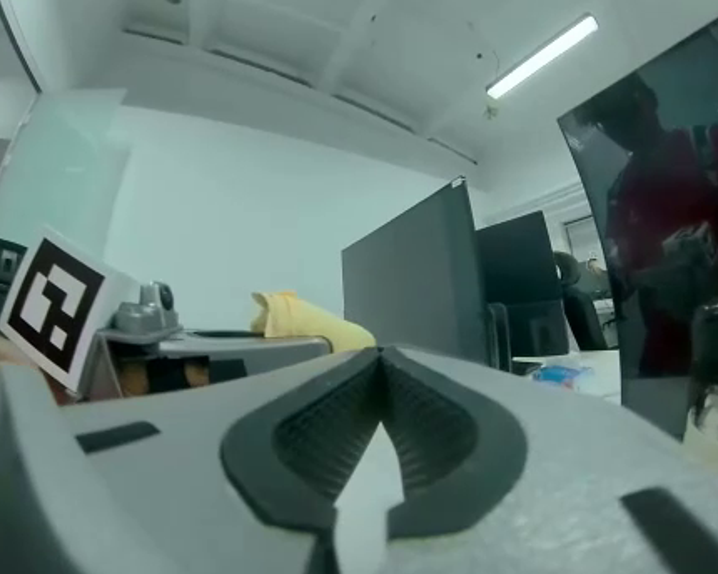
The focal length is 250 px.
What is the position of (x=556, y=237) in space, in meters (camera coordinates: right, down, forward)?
(2.651, -0.536, 2.771)

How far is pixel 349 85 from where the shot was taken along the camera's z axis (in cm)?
242.9

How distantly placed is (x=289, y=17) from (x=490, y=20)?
2.00 meters

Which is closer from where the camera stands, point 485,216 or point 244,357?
point 244,357

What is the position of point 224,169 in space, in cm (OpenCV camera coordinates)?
(-111.2, -89.6, 176.5)

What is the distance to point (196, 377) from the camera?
12.9 cm

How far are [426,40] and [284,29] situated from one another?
149.8 cm

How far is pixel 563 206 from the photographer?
8.171 ft

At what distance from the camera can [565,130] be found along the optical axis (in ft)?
0.63

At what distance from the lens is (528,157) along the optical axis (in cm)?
272.4

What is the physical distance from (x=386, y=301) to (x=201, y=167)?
1.94 meters

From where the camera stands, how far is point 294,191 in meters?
2.03

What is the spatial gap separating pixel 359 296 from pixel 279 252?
1.37 metres

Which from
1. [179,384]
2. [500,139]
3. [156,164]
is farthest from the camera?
[500,139]

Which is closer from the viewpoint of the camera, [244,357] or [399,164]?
[244,357]

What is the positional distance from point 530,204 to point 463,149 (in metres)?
1.47

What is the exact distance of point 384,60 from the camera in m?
2.02

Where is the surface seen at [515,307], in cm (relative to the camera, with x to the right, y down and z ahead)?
(40.4, 7.0, 60.1)

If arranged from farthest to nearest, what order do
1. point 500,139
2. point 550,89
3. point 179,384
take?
1. point 500,139
2. point 550,89
3. point 179,384

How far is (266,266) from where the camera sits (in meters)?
1.90

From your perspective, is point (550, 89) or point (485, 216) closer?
point (550, 89)

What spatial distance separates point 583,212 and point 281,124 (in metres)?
3.75

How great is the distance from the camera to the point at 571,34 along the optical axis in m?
0.90
